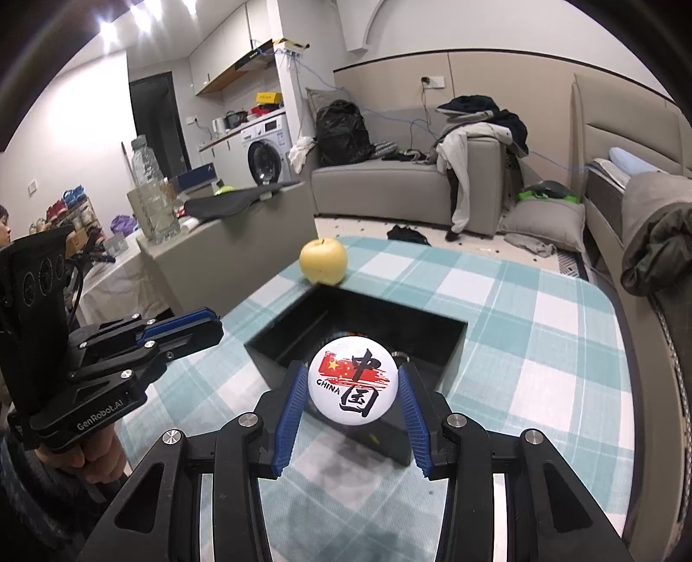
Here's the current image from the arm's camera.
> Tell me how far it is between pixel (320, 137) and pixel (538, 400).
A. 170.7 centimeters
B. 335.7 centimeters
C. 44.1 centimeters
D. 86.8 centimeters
A.
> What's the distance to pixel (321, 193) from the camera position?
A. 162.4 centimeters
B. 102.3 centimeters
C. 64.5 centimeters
A.
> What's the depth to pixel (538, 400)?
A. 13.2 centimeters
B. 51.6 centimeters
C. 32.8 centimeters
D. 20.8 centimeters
D.
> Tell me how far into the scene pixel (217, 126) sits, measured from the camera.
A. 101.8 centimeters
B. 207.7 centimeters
B.
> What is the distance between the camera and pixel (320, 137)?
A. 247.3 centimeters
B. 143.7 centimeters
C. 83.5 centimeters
B.
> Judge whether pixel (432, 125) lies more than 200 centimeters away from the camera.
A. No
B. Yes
A.
